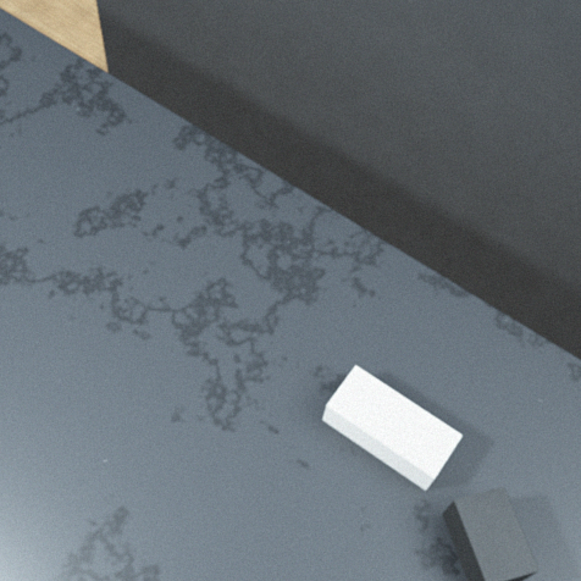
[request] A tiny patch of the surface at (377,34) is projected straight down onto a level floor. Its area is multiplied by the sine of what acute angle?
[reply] 0°
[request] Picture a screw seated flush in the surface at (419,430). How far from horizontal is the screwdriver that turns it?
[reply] 90°
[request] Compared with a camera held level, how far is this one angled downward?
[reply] 61°
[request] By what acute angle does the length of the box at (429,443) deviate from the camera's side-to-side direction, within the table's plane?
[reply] 35°
